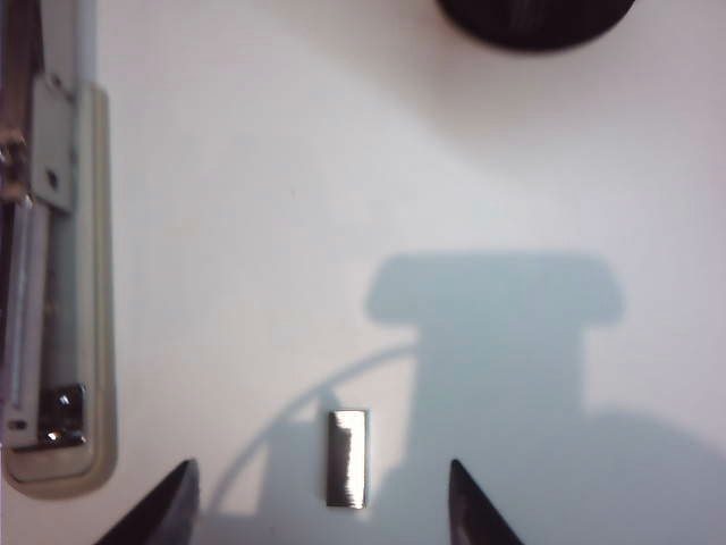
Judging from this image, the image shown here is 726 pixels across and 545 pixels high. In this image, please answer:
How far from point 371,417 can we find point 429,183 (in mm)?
88

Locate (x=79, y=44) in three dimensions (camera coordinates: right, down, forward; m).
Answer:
(-0.129, -0.100, 0.230)

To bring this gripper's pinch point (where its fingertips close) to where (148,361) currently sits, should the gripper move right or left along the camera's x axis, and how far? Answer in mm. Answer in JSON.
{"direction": "left", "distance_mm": 73}

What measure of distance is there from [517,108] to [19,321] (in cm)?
19.0

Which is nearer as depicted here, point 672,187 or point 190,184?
point 672,187

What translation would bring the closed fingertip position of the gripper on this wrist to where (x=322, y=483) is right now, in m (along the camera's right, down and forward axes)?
(-0.007, 0.035, 0.080)

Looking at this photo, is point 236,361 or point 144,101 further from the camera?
point 144,101

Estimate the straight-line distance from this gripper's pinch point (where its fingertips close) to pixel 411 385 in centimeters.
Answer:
8.7

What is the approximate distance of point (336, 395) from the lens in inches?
7.14

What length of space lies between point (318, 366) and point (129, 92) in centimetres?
14.3

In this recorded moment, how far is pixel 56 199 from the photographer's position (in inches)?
7.39

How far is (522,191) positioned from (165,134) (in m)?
0.14

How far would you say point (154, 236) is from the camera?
20.3 centimetres

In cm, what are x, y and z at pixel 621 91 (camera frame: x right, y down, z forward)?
(9.5, -6.8, 19.7)

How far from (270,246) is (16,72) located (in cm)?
11.4

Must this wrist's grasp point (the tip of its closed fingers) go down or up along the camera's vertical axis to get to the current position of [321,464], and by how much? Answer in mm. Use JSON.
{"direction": "down", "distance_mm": 29}

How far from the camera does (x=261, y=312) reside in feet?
0.63

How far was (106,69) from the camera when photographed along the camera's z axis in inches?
8.84

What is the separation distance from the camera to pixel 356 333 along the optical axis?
7.31 inches

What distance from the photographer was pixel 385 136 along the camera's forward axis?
20.3cm

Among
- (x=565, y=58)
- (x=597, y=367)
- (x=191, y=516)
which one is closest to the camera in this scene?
(x=191, y=516)

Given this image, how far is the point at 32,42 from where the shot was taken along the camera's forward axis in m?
0.20

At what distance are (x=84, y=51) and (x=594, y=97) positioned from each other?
21.6cm

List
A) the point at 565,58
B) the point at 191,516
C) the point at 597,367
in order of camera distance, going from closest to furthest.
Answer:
the point at 191,516
the point at 597,367
the point at 565,58

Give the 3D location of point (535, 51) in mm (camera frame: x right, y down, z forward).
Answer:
(65, -86, 204)

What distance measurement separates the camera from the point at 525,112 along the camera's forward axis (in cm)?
19.9
